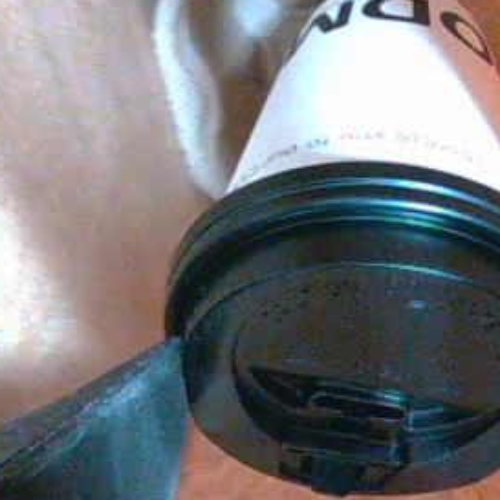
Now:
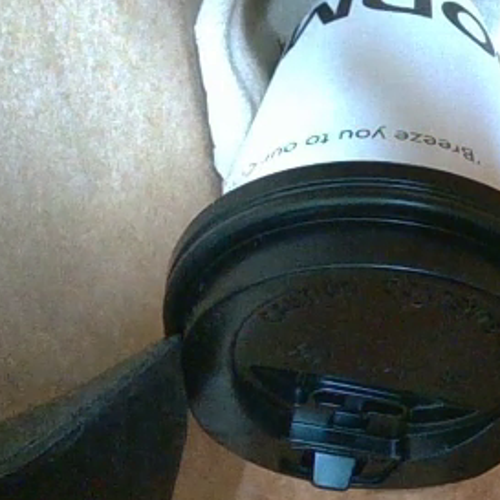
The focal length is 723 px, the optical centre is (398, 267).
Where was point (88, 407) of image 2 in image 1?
on the gripper
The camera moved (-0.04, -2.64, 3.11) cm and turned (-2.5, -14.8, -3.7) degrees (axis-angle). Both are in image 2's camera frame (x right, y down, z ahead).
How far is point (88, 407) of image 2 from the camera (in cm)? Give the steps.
Same point in image 1: it moves with the camera, so can't triangulate
Depth by eye ≈ 10.4 cm
